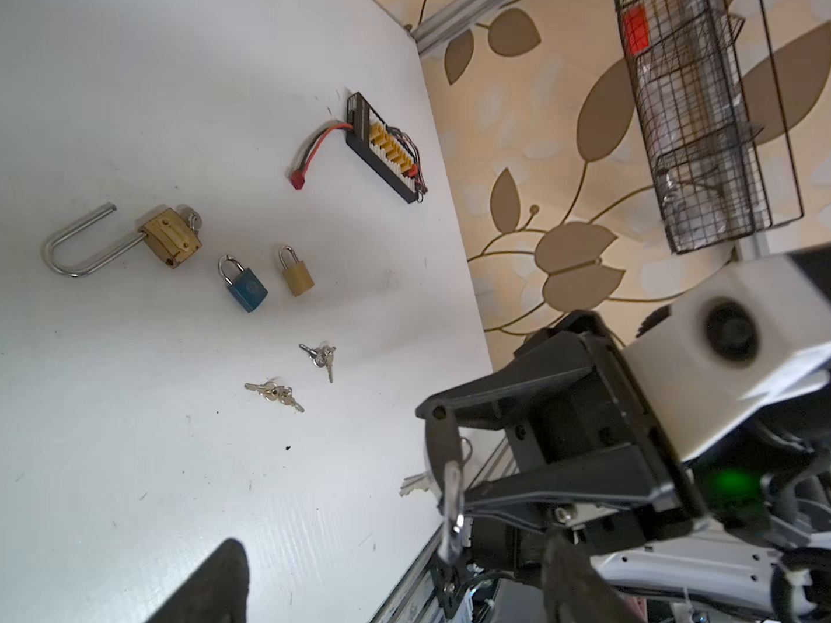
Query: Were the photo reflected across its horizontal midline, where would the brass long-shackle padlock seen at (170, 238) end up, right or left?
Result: Left
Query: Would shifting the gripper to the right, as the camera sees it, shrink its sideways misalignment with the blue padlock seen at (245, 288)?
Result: No
